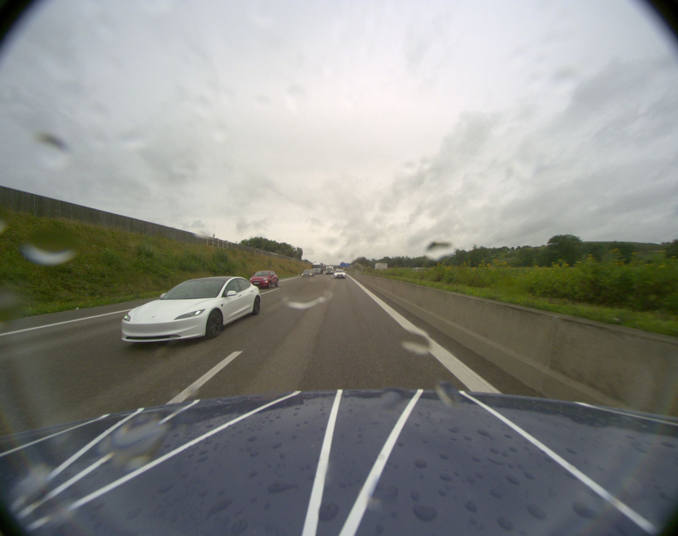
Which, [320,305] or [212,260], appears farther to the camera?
[212,260]

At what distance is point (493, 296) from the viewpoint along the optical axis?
571cm

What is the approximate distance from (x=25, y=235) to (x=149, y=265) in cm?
728

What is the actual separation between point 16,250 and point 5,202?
7.17 m

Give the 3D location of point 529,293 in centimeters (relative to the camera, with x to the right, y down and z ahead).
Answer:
(421, 51, 531)

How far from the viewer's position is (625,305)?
142 inches

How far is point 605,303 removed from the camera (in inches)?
150

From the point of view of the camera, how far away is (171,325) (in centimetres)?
499

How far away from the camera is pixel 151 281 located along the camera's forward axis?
20777mm

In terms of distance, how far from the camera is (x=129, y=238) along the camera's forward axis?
24.8 meters

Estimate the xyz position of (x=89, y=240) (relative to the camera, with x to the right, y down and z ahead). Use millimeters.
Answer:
(-22079, -2644, 20969)

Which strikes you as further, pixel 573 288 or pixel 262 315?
pixel 262 315

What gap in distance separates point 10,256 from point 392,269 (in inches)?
948

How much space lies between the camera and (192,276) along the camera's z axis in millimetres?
26738

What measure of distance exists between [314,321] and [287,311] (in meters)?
2.44

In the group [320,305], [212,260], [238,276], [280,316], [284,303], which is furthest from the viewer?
[238,276]

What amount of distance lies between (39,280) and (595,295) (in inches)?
941

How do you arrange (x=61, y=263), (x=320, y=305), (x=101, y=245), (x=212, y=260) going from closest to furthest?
(x=320, y=305), (x=61, y=263), (x=101, y=245), (x=212, y=260)

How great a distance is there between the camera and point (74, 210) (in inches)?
889

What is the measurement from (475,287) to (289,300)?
917 centimetres

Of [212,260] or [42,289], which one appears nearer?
[42,289]

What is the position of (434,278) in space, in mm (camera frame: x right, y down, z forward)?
(4203, 338, 10618)

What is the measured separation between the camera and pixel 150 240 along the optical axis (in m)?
28.4
